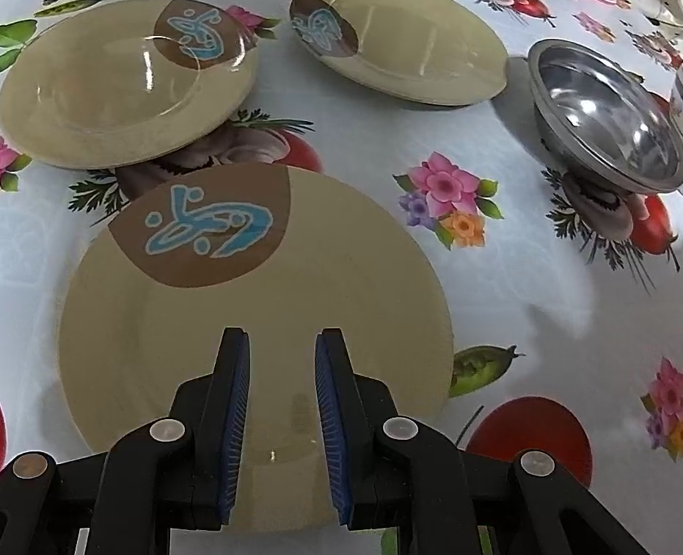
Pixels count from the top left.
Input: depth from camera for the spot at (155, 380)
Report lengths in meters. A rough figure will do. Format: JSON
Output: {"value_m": 0.15}
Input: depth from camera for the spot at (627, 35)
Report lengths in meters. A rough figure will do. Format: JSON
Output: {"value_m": 0.39}
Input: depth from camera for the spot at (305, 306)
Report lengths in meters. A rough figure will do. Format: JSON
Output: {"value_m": 0.18}
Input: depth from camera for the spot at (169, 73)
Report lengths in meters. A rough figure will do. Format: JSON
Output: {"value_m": 0.22}
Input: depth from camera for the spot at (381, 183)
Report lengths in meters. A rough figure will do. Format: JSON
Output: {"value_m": 0.22}
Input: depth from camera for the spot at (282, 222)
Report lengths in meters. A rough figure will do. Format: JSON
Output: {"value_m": 0.19}
